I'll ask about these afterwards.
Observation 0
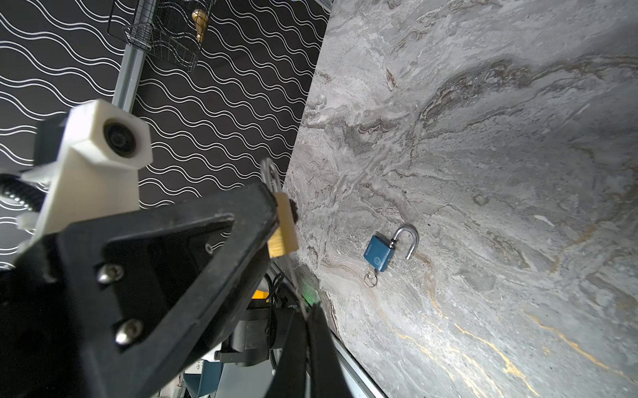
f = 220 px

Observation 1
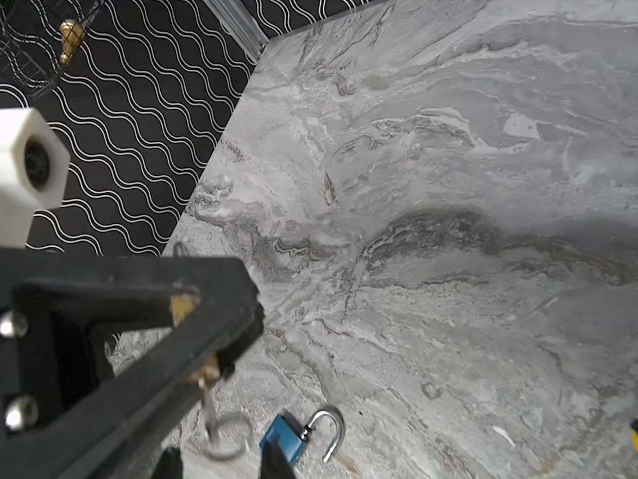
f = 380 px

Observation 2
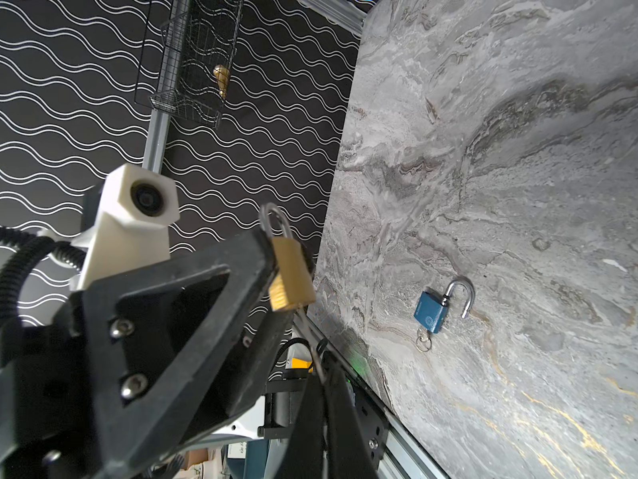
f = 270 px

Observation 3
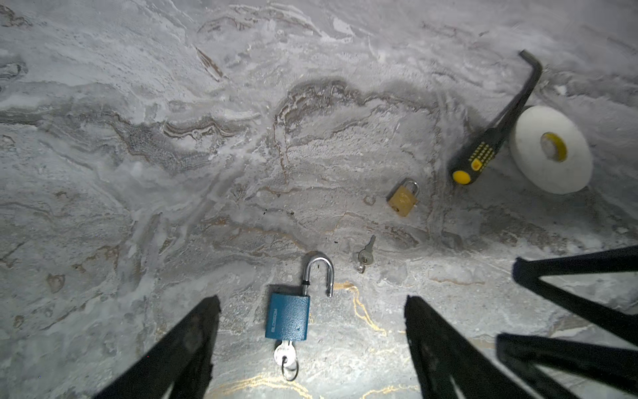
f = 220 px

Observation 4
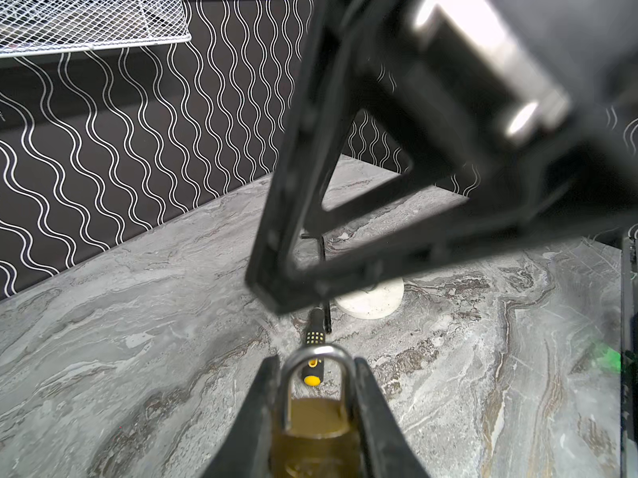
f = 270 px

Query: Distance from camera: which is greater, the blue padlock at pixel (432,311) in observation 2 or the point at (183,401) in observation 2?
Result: blue padlock at pixel (432,311) in observation 2
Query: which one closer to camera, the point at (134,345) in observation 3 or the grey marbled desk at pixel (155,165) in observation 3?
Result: point at (134,345) in observation 3
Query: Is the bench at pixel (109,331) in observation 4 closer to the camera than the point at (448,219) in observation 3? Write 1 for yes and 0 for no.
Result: 0
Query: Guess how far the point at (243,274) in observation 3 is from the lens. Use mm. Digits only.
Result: 217
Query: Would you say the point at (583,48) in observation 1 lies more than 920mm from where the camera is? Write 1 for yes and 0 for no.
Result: 0
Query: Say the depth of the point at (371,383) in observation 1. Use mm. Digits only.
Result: 349
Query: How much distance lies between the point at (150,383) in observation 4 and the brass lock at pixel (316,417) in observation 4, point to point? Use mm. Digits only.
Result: 339
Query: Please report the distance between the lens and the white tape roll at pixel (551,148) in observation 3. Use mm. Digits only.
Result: 307
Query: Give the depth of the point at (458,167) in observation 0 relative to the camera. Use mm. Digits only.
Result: 264
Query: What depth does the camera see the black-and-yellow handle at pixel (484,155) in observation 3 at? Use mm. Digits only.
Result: 263
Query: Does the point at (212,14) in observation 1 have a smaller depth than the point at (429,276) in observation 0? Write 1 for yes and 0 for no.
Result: 0
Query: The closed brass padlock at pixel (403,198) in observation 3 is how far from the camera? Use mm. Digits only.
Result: 251
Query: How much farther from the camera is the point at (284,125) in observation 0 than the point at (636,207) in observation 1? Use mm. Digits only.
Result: 347
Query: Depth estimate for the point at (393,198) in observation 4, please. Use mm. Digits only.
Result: 131
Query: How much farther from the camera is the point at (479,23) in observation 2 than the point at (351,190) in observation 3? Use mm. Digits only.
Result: 83
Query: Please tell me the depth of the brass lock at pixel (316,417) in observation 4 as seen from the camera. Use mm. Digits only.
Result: 78
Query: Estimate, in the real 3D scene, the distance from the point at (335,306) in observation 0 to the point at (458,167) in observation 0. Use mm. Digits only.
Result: 271
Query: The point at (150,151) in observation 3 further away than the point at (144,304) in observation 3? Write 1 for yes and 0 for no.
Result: 1
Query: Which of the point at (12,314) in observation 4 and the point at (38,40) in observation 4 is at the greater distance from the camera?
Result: point at (12,314) in observation 4
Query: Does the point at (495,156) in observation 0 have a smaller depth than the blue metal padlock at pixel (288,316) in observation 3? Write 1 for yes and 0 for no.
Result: 0
